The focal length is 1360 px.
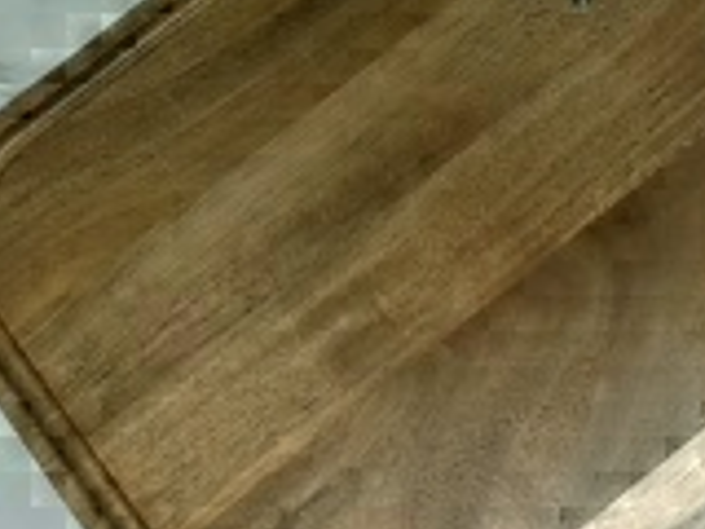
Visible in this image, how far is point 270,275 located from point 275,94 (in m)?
0.061

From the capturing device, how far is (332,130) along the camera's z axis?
45.4 centimetres

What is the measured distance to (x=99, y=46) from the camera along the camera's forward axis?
47.8 cm

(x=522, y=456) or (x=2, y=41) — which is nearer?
(x=522, y=456)

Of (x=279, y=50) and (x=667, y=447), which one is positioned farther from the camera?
(x=279, y=50)

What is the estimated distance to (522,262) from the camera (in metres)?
0.435

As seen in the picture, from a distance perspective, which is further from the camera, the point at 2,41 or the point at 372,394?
the point at 2,41

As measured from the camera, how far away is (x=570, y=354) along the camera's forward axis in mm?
427

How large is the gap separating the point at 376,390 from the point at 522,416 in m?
0.047

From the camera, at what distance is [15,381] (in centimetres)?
46.2

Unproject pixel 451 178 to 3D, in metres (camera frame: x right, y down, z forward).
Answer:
(0.032, -0.028, 0.444)

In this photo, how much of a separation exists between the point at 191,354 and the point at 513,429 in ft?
0.351

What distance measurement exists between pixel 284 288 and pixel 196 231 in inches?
1.41

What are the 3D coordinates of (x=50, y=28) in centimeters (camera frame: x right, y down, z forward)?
(-10.3, -8.1, 48.4)

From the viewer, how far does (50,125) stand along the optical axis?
475 millimetres

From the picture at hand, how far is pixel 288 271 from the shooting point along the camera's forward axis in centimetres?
44.9

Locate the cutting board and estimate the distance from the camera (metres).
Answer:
(632, 346), 0.424 metres

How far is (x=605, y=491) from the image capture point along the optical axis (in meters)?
0.418
